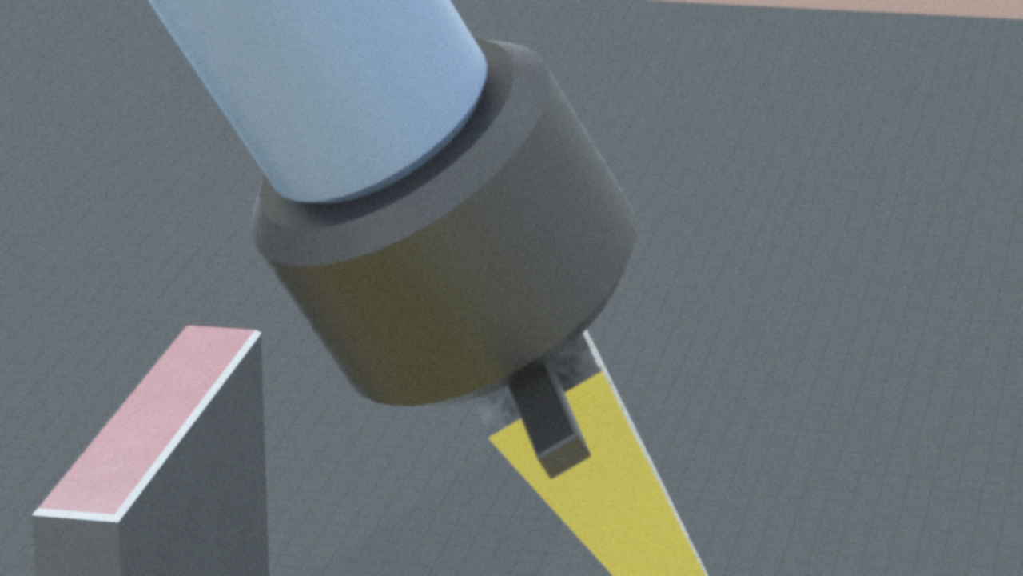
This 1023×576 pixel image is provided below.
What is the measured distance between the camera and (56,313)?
3.970m

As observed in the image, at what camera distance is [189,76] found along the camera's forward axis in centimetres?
484.2

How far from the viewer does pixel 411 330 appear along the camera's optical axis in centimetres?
62.9

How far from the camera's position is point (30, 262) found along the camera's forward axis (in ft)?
13.558

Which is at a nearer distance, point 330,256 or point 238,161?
point 330,256

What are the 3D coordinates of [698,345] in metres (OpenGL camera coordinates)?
(0.210, -0.064, -3.863)

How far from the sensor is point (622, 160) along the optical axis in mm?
4480

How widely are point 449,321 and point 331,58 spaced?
0.054 metres

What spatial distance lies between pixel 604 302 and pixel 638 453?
34 millimetres

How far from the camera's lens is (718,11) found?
5135 mm

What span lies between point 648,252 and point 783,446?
1.997 feet

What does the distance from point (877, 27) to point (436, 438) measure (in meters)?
1.651

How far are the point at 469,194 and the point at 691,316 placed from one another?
10.951 feet

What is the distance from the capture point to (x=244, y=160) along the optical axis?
449.0 centimetres

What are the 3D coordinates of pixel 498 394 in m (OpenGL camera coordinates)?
(-0.002, -0.020, -0.652)

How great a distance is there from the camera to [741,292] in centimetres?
402.0

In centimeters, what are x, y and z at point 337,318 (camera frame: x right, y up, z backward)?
(-3.2, -0.6, -63.4)

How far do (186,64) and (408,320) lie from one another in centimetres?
430.5

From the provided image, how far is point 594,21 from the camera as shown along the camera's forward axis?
5.091 m

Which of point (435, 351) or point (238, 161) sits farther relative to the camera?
point (238, 161)
